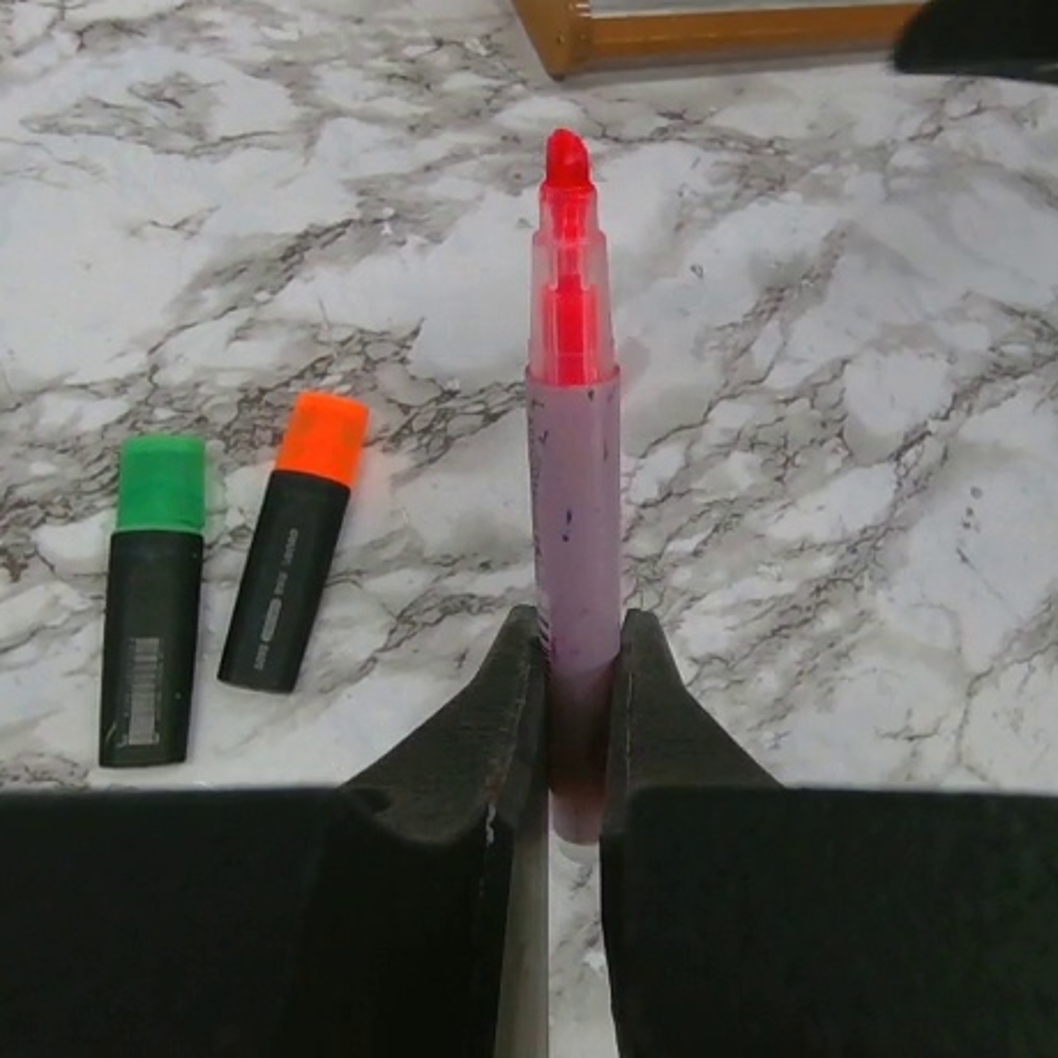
Which is at less depth: the orange-capped black marker @ (316,469) or the pink pen @ (572,379)?

the pink pen

how wide the orange-capped black marker @ (316,469) is?

2.7 cm

how long is the orange-capped black marker @ (316,469) actually, not in the image

10.5 cm

